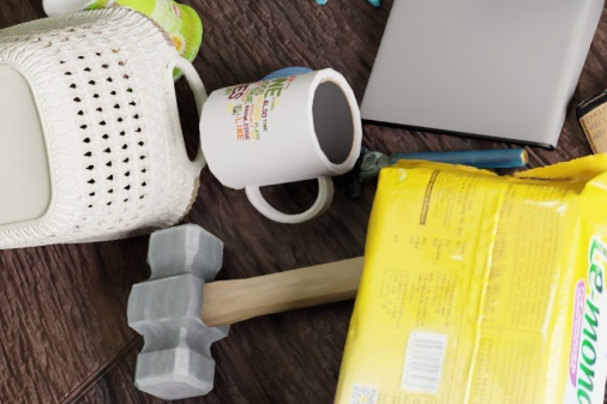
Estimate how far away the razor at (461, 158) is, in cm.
77.2
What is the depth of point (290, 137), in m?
0.751
